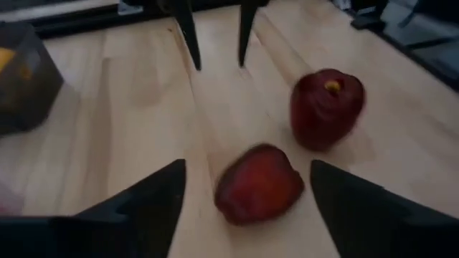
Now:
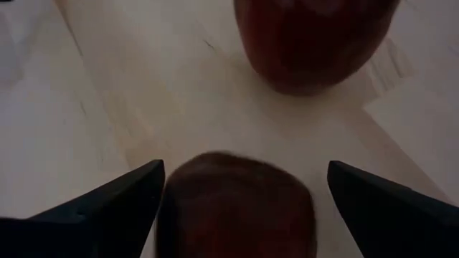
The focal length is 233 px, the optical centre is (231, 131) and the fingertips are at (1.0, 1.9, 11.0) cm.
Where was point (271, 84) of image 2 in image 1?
[298, 140]
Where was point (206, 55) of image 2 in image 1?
[265, 119]
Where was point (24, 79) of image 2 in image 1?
[161, 102]
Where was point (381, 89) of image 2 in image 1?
[359, 159]
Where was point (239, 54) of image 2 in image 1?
[284, 123]
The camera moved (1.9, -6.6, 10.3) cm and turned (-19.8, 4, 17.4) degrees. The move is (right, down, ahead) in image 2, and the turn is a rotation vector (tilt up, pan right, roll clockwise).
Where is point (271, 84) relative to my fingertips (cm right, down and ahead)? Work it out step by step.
Match in image 1: (298, 140)
Lens distortion: small
With the camera's turn undone = (298, 140) rotated by (19.8, -4, -17.4) degrees = (271, 39)
Disparity in y = 39 − 84 = -45 px
Pixels from centre = 39 − 131 = -92 px
Depth = (focal length × move down − pixels from centre × move ahead) ÷ disparity = (233 × (-6.6) − (-92) × 10.3) ÷ (-45) = (-1537.8 − (-947.6)) ÷ (-45) = -590.2 ÷ (-45) = 13.1 cm
Right of the camera = (x − centre x) × depth ÷ focal length = (271 − 231) × 13.1 ÷ 233 = 2.2 cm
Down from the camera = (y − centre y) × depth ÷ focal length = (84 − 131) × 13.1 ÷ 233 = -2.6 cm
Offset = (right, down, depth) − fingertips = (2.2, -2.6, 13.1) − (1.0, 1.9, 11.0) = (1.2, -4.5, 2.1) cm
If I closed now, would that point be between the fingertips? no
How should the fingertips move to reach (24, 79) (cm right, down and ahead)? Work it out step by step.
Match in image 1: (161, 102)
Lens distortion: small
With the camera's turn undone = (161, 102) rotated by (19.8, -4, -17.4) degrees = (116, 41)
Disparity in x = 116 − 24 = 92 px
Pixels from centre = 116 − 231 = -115 px
Depth = (focal length × move right − pixels from centre × move ahead) ÷ disparity = (233 × 1.9 − (-115) × 10.3) ÷ 92 = (442.7 − (-1184.5)) ÷ 92 = 1627.2 ÷ 92 = 17.7 cm
Right of the camera ≈ -15.9 cm
Down from the camera ≈ -4.0 cm
Offset = (right, down, depth) − fingertips = (-15.9, -4.0, 17.7) − (1.0, 1.9, 11.0) = (-16.9, -5.9, 6.7) cm
If I closed now, would that point be between the fingertips? no
